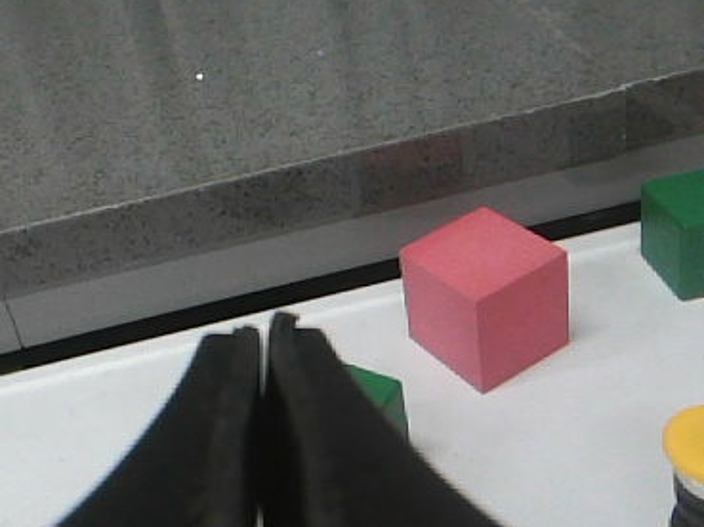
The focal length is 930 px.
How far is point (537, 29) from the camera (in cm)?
62.8
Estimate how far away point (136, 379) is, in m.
0.539
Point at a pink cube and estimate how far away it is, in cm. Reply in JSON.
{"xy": [485, 283], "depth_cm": 46.2}
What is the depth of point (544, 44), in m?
0.604
